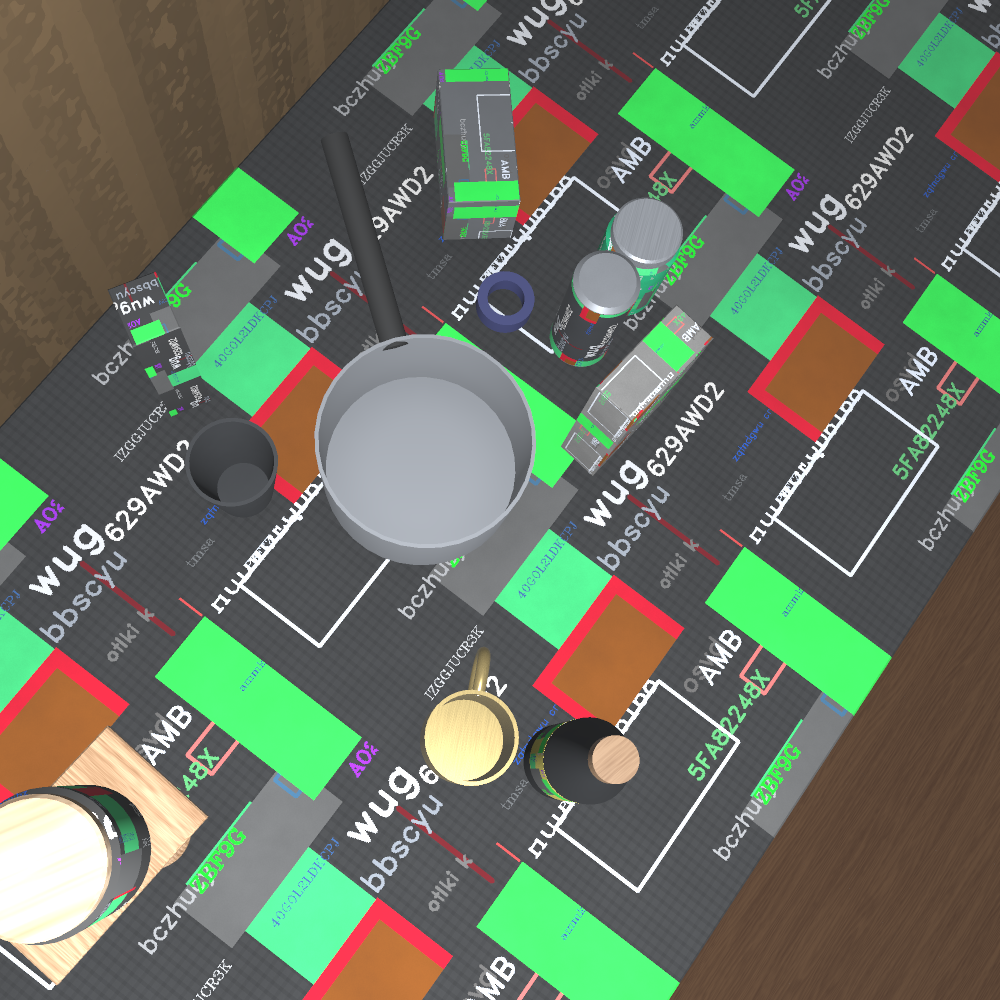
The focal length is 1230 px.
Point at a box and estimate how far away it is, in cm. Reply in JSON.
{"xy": [635, 389], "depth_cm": 89.0}
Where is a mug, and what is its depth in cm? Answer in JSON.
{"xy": [470, 732], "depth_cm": 98.9}
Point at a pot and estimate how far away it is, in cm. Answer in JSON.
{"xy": [416, 420], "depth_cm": 103.9}
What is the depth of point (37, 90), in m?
1.232
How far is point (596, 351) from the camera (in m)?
1.029
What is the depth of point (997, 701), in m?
2.009
